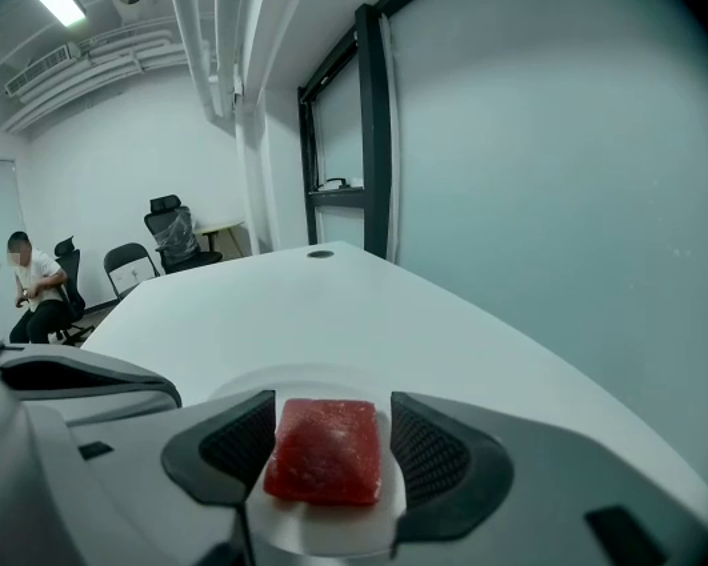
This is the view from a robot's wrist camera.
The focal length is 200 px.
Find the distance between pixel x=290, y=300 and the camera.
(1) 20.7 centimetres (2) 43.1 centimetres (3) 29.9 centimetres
3
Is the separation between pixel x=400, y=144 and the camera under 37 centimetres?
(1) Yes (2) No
2
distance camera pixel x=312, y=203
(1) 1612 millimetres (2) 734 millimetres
1
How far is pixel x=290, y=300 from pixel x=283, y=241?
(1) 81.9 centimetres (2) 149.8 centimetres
2
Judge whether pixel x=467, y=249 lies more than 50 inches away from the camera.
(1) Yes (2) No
2
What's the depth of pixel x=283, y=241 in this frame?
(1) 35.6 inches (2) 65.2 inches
2
